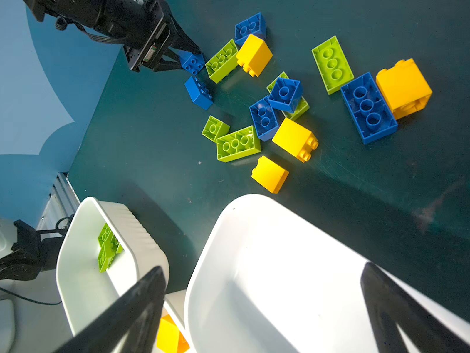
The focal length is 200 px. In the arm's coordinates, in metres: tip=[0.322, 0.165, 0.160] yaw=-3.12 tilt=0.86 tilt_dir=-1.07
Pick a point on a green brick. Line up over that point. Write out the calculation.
Green brick: at (334, 69)
Where the gripper would land: (319, 245)
Gap right in the picture ≈ 0.037 m
Gap up in the picture ≈ 0.191 m
Picture right, in the arm's axes = (cos(yaw), sin(yaw)) = (cos(-3.12), sin(-3.12)) = (-1.000, -0.022)
Picture up, in the arm's axes = (-sin(yaw), cos(yaw)) = (0.022, -1.000)
Move = gap right * picture right + gap up * picture up = 0.037 * (-1.000, -0.022) + 0.191 * (0.022, -1.000) = (-0.033, -0.192) m
Goal = tip + move = (0.322, 0.165) + (-0.033, -0.192) = (0.289, -0.027) m
Distance to move = sqrt((-0.033)^2 + (-0.192)^2) = 0.195 m
Lined up before the move (within 0.02 m)? 0.195 >= 0.02, so no
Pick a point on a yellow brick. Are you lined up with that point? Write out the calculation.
Yellow brick: at (405, 88)
Where the gripper would land: (319, 245)
Gap right in the picture ≈ 0.096 m
Gap up in the picture ≈ 0.135 m
Picture right, in the arm's axes = (cos(yaw), sin(yaw)) = (cos(-3.12), sin(-3.12)) = (-1.000, -0.022)
Picture up, in the arm's axes = (-sin(yaw), cos(yaw)) = (0.022, -1.000)
Move = gap right * picture right + gap up * picture up = 0.096 * (-1.000, -0.022) + 0.135 * (0.022, -1.000) = (-0.093, -0.137) m
Goal = tip + move = (0.322, 0.165) + (-0.093, -0.137) = (0.229, 0.028) m
Distance to move = sqrt((-0.093)^2 + (-0.137)^2) = 0.166 m
Lined up (within 0.02 m)? 0.166 >= 0.02, so no
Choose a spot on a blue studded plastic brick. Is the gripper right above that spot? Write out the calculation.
Blue studded plastic brick: at (375, 123)
Where the gripper would land: (319, 245)
Gap right in the picture ≈ 0.071 m
Gap up in the picture ≈ 0.118 m
Picture right, in the arm's axes = (cos(yaw), sin(yaw)) = (cos(-3.12), sin(-3.12)) = (-1.000, -0.022)
Picture up, in the arm's axes = (-sin(yaw), cos(yaw)) = (0.022, -1.000)
Move = gap right * picture right + gap up * picture up = 0.071 * (-1.000, -0.022) + 0.118 * (0.022, -1.000) = (-0.068, -0.120) m
Goal = tip + move = (0.322, 0.165) + (-0.068, -0.120) = (0.254, 0.045) m
Distance to move = sqrt((-0.068)^2 + (-0.120)^2) = 0.138 m
Lined up (within 0.02 m)? 0.138 >= 0.02, so no
